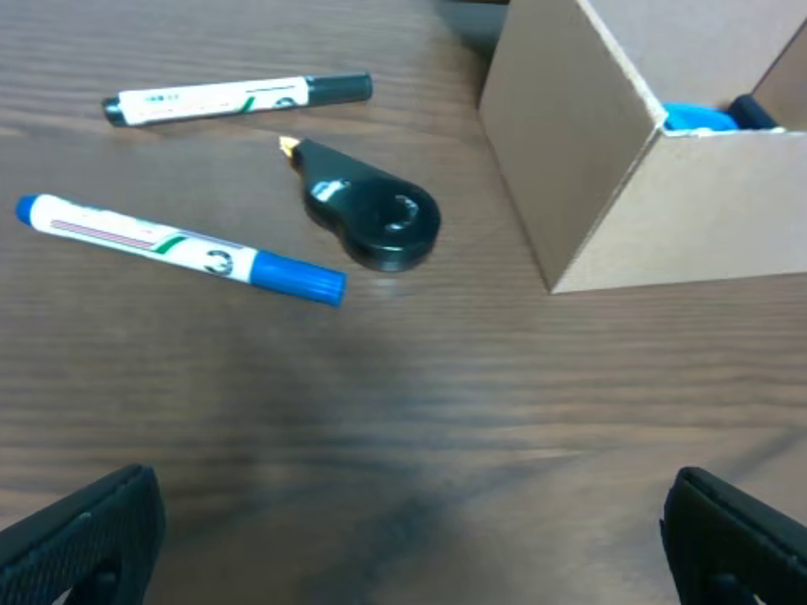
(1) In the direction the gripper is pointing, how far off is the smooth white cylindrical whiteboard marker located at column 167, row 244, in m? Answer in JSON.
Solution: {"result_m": 0.142}
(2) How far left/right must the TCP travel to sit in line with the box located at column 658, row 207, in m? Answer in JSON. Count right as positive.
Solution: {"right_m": 0.099}
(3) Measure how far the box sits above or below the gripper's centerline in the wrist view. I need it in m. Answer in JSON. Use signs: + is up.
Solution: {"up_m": 0.012}
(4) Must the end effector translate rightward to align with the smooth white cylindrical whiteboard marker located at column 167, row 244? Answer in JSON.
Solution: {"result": false}
